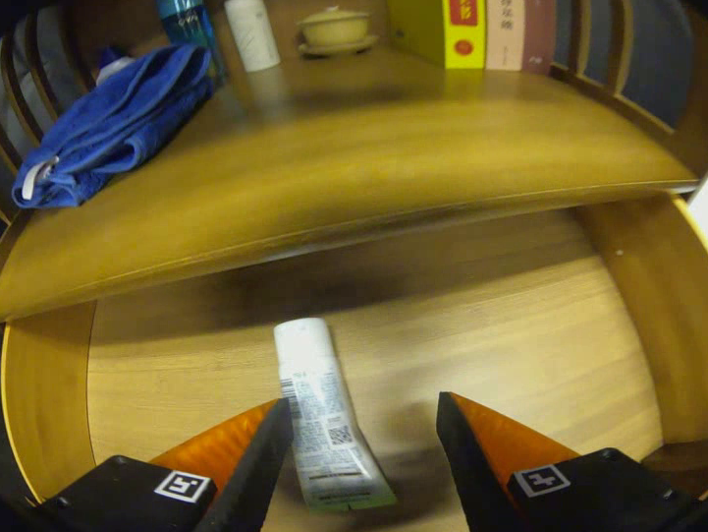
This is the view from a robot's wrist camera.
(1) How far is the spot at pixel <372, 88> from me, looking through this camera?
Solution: 20.0 cm.
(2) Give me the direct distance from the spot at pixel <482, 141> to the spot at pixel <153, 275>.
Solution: 17.1 cm.
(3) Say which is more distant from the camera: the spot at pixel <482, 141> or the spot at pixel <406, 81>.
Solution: The spot at pixel <406, 81>.
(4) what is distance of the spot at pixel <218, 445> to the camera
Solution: 9.3 cm.
